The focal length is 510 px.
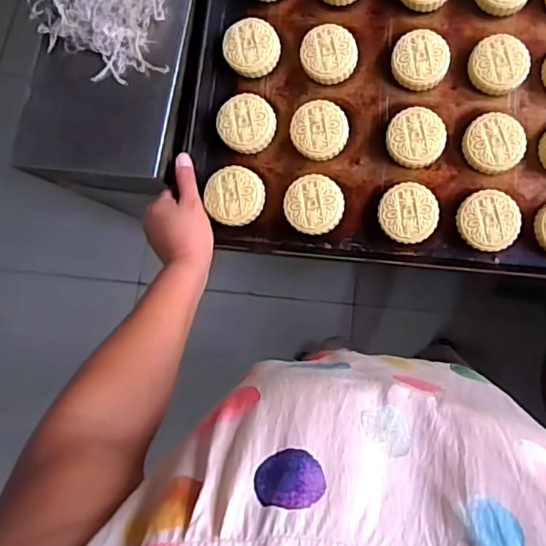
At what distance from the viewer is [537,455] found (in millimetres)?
309

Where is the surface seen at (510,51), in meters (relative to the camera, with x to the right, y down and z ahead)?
(0.269, -0.249, 0.518)

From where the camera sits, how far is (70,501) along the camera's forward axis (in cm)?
32.0

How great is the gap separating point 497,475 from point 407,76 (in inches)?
16.57

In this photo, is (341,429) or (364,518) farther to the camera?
(341,429)

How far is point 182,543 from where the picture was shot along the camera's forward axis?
0.248 m

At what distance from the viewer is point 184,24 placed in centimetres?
59.4

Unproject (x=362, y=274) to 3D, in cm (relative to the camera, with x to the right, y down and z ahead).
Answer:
(24.9, 0.0, 141.4)

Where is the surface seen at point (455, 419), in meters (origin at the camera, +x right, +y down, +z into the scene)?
(0.114, 0.089, 0.327)

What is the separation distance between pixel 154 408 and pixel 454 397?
0.240m

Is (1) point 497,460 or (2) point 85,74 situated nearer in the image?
(1) point 497,460

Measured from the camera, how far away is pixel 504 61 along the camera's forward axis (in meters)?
0.519

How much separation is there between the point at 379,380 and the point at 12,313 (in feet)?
5.566

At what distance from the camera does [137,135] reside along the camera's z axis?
1.947 feet

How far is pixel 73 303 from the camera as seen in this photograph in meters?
1.932

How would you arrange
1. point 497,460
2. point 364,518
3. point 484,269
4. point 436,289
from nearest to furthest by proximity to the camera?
point 364,518 < point 497,460 < point 484,269 < point 436,289

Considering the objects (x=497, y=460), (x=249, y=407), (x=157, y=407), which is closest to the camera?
(x=497, y=460)

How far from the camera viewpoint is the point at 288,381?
35.6cm

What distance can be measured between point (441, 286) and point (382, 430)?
1.098 m

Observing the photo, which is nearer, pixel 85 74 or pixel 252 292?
pixel 85 74

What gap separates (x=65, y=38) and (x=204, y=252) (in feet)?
0.975

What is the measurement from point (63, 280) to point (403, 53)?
62.62 inches

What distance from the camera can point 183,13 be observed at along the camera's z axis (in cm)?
59.4
